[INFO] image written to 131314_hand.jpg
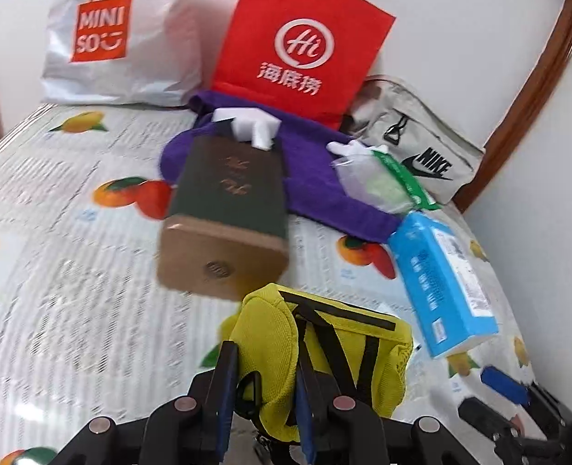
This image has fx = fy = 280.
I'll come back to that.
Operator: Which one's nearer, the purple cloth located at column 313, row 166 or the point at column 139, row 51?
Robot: the point at column 139, row 51
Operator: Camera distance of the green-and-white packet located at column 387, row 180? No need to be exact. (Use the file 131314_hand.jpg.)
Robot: 15 inches
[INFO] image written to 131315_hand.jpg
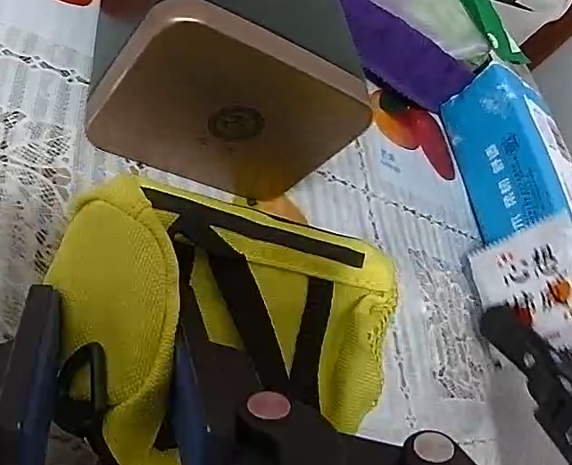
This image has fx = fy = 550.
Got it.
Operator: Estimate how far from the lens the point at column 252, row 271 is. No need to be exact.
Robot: 6 inches
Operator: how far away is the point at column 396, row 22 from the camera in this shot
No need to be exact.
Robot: 12 inches
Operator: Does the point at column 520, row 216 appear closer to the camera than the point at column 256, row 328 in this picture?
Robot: nope
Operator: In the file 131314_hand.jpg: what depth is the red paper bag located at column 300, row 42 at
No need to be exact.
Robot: 14 inches
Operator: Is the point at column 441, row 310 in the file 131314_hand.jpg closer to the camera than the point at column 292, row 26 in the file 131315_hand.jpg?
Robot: nope
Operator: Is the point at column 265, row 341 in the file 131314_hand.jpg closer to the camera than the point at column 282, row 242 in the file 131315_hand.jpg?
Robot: yep
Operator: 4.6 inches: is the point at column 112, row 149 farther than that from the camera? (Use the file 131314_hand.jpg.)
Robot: yep
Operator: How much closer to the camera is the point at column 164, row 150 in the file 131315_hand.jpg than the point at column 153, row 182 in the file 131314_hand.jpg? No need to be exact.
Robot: 3 inches
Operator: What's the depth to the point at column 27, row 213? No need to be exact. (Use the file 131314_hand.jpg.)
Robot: 7 inches
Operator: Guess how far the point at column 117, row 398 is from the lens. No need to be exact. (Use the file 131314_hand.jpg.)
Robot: 5 inches
